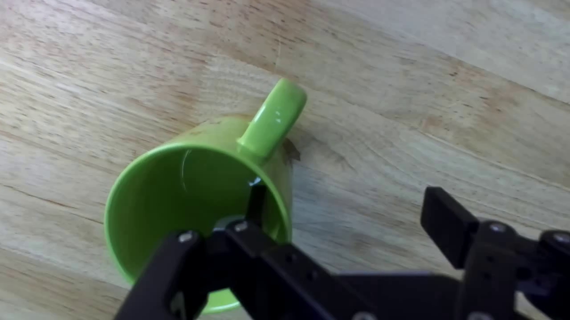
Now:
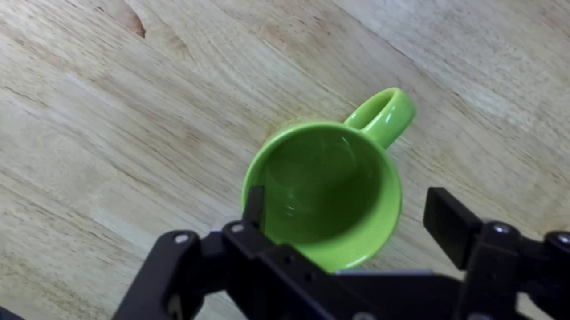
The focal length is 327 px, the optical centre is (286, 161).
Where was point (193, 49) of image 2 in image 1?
[352, 159]
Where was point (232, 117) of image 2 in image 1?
[401, 215]
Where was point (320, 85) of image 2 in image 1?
[494, 164]
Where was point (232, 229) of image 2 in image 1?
on the gripper
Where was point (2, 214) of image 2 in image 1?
out of view
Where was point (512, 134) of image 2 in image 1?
out of view
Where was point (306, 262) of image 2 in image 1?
on the gripper
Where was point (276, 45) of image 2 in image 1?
[441, 135]
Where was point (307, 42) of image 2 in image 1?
[476, 124]
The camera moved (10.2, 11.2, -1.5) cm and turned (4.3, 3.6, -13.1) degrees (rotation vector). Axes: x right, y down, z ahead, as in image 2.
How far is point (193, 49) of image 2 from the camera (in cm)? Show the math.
In image 1: (352, 159)
Lens distortion: small
Without the rotation = (352, 159) rotated by (-4.3, -3.6, 13.1) degrees = (327, 196)
Disparity in y = 196 - 49 = 147 px
Pixels from centre = 196 - 161 = 35 px
Depth = (focal length * move down - pixels from centre * move ahead) / disparity = (327 * 11.2 - 35 * (-1.5)) / 147 = (3662.4 - (-52.5)) / 147 = 3714.9 / 147 = 25.3 cm
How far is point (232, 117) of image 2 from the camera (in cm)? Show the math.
In image 1: (401, 215)
Lens distortion: small
Without the rotation = (401, 215) rotated by (-4.3, -3.6, 13.1) degrees = (363, 262)
Disparity in y = 262 - 117 = 145 px
Pixels from centre = 262 - 161 = 101 px
Depth = (focal length * move down - pixels from centre * move ahead) / disparity = (327 * 11.2 - 101 * (-1.5)) / 145 = (3662.4 - (-151.5)) / 145 = 3813.9 / 145 = 26.3 cm
